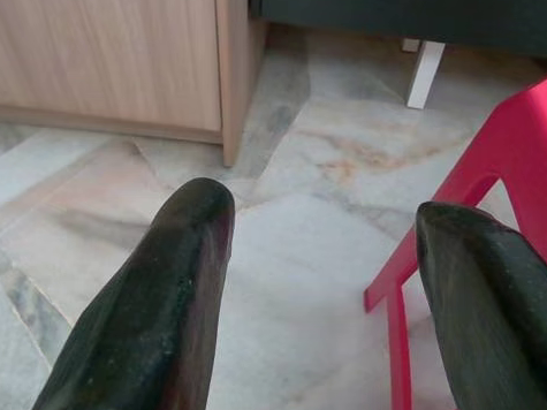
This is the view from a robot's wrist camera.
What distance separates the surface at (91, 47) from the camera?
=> 70.7 cm
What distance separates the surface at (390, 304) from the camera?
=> 60.2 cm
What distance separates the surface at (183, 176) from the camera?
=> 85.4 cm
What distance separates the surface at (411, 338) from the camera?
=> 68.1 cm
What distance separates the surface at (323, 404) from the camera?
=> 61.7 cm
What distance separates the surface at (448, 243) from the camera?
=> 8.2 cm
